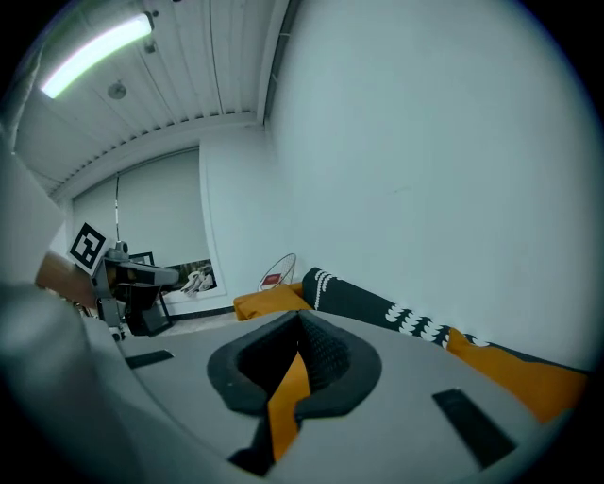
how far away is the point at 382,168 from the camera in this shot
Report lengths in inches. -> 15.8 inches
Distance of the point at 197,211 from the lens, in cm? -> 179.8 centimeters
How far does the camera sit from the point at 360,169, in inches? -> 19.6 inches
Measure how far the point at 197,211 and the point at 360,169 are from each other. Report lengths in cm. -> 213.6 centimeters
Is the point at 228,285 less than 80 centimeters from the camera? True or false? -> False
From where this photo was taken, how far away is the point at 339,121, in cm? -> 53.7 centimeters
